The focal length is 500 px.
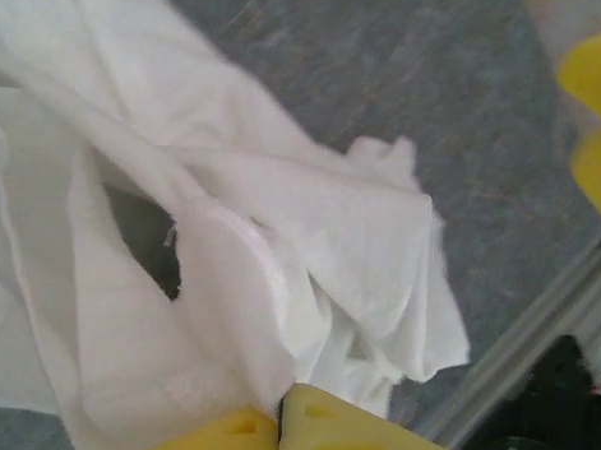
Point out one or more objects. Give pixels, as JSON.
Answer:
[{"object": "t-shirt", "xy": [253, 200]}]

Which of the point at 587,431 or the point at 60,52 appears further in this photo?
the point at 587,431

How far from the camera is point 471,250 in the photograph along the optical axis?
47.9 centimetres

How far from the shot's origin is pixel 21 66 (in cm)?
26.2

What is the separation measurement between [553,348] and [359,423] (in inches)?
20.33

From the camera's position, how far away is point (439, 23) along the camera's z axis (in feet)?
1.631

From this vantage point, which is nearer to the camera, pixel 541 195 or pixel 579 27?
pixel 541 195

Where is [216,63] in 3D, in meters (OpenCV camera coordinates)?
(-0.057, -0.110, 0.337)

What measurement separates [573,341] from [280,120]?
40.0cm

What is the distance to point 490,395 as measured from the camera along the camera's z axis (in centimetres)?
46.4

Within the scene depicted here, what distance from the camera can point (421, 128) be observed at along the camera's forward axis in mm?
464

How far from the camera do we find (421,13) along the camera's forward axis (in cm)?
48.5

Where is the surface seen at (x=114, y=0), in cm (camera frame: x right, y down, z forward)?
(-11.4, -13.8, 30.0)

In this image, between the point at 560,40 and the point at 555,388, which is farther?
the point at 560,40

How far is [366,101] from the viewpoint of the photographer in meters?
0.431

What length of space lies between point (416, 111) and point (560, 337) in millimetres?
282

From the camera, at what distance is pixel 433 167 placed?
465mm

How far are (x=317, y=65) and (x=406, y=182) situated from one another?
0.122 metres
